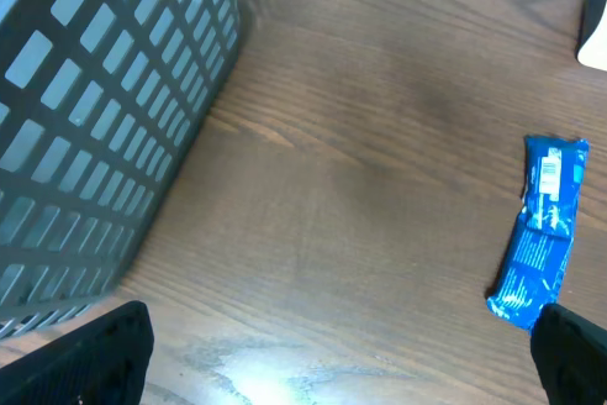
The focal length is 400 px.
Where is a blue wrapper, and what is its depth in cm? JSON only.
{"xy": [540, 245], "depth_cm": 37.2}
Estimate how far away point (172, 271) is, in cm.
38.8
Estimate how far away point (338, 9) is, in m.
0.47
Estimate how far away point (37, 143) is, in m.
0.20
